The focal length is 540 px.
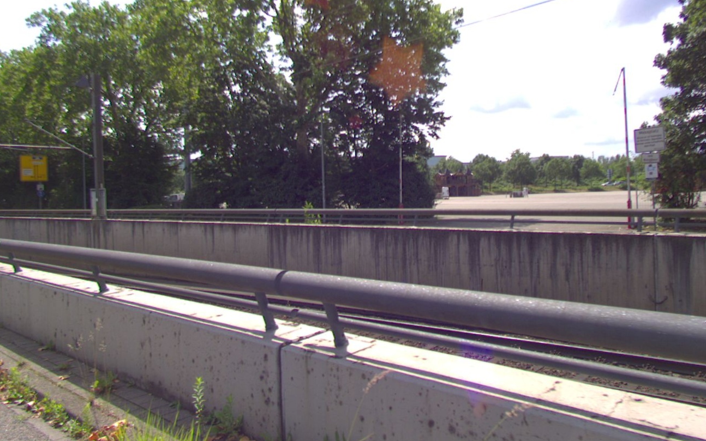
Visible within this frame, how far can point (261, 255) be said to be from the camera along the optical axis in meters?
15.9

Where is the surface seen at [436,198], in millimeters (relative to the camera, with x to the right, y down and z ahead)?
(4245, -1119, 27672)

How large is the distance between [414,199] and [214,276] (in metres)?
12.1

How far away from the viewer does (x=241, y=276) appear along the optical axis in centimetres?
1673

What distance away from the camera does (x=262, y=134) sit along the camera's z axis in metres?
33.0

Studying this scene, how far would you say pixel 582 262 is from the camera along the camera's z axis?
9.54 meters

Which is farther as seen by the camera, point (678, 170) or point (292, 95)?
point (292, 95)

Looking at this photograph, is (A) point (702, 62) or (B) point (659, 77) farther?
(B) point (659, 77)

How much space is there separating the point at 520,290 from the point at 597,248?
1.66 m

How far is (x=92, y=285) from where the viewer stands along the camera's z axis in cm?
2055

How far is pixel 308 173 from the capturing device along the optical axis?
31.4 metres

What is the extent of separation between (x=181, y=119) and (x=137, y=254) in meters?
16.7

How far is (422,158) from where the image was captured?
1087 inches

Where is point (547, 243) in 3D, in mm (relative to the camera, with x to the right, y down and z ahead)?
(3590, 415, 9949)

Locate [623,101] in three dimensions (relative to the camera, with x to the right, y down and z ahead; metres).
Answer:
(9.30, -4.00, 18.26)

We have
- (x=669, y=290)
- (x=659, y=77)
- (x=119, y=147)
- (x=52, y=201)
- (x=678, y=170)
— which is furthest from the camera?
(x=52, y=201)

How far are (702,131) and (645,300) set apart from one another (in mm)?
11501

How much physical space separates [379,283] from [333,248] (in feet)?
5.42

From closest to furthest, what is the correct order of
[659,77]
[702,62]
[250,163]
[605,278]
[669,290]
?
[669,290] → [605,278] → [702,62] → [659,77] → [250,163]

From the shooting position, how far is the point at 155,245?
66.7 ft

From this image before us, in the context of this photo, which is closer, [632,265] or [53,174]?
[632,265]

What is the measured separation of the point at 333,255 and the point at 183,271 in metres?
7.32

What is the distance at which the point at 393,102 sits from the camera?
25996mm
